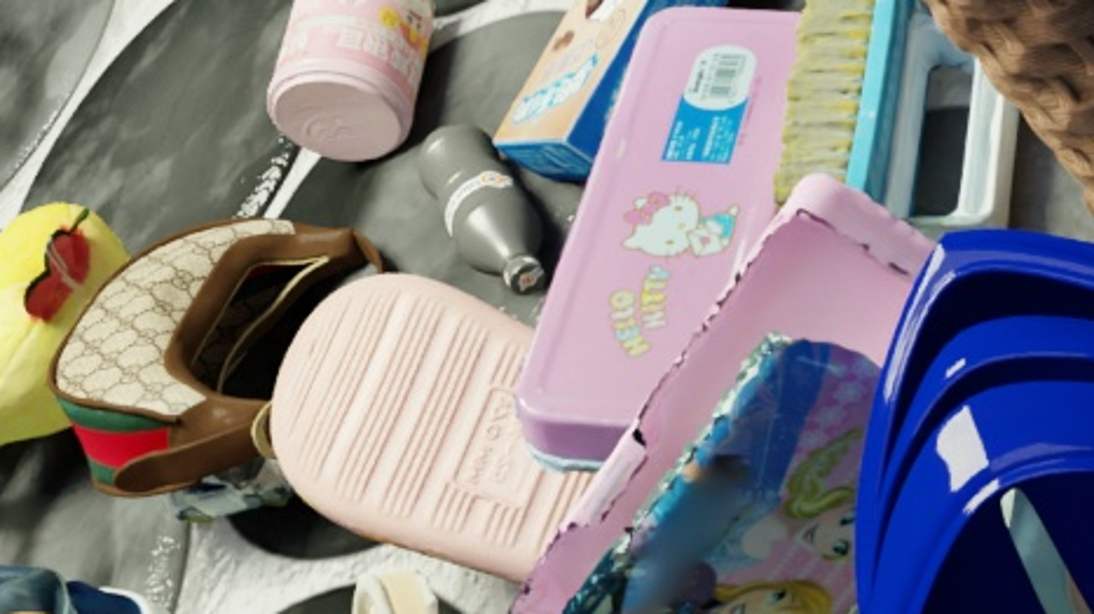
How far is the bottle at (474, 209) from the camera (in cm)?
89.7
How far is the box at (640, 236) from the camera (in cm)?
75.4
